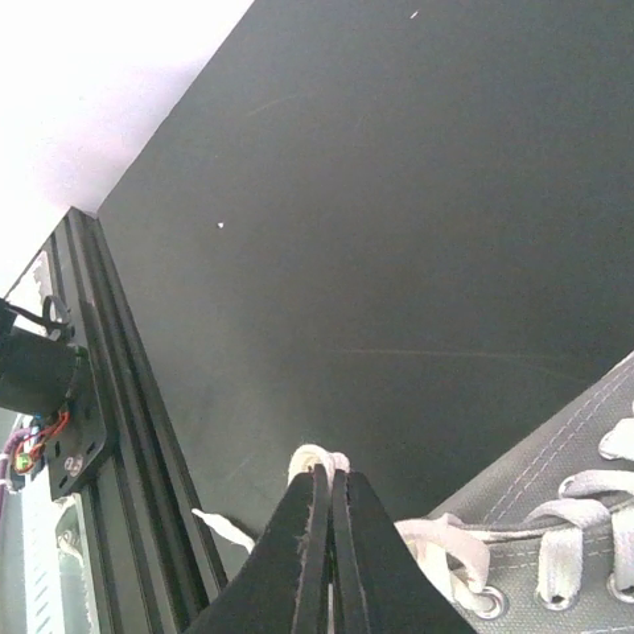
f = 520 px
Input: how far do I still have to push forward to be even with the shoe at [606, 521]
Output: 0.6 inches.
Input: teleop check: sideways distance from claw to the shoe at [606, 521]?
a. 2.5 inches to the left
b. 2.5 inches to the right
Output: b.
